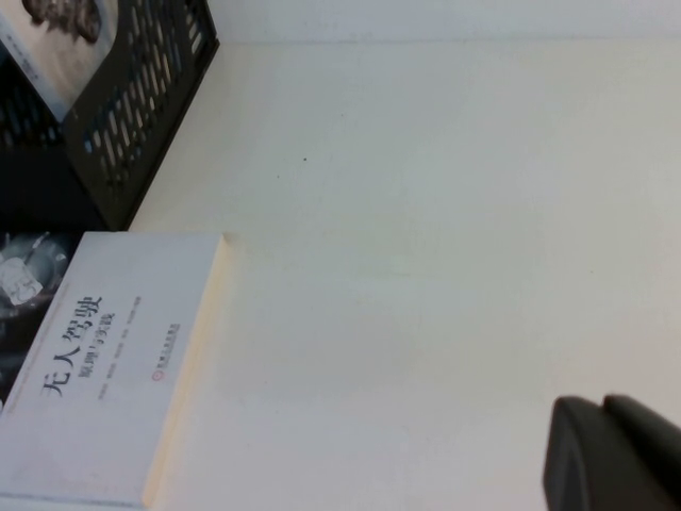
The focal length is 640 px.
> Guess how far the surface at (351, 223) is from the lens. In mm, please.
Somewhere near 465 mm.
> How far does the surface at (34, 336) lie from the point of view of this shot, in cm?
That's 42 cm.
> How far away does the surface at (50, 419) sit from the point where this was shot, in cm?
Looks like 38 cm.
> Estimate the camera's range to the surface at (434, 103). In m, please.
I'd say 0.54 m.
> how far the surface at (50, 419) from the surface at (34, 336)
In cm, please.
Looks like 7 cm.
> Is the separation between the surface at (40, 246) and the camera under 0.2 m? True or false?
false
